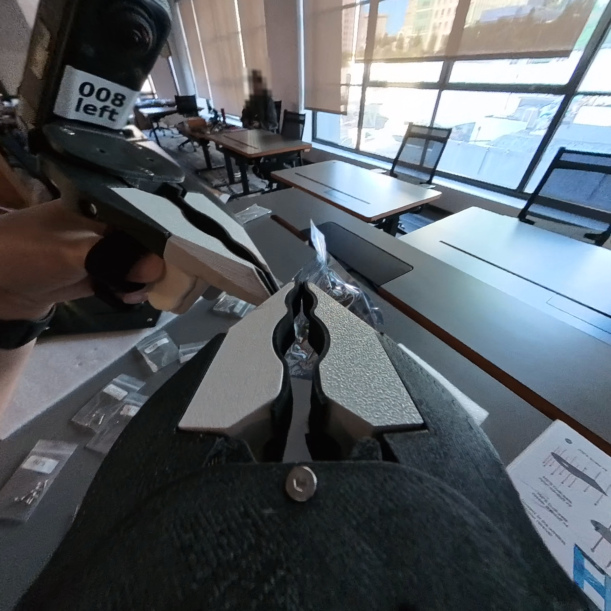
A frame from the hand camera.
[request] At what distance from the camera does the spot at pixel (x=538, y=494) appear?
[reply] 22 cm
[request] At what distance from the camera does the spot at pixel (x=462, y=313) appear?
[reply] 39 cm
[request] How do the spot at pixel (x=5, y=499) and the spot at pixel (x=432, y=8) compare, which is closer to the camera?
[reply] The spot at pixel (x=5, y=499)
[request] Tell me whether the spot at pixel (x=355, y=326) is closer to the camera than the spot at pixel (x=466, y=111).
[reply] Yes
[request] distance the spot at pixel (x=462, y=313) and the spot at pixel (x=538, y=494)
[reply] 23 cm
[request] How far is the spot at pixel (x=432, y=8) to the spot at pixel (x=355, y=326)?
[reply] 428 cm
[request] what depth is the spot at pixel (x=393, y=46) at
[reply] 315 cm
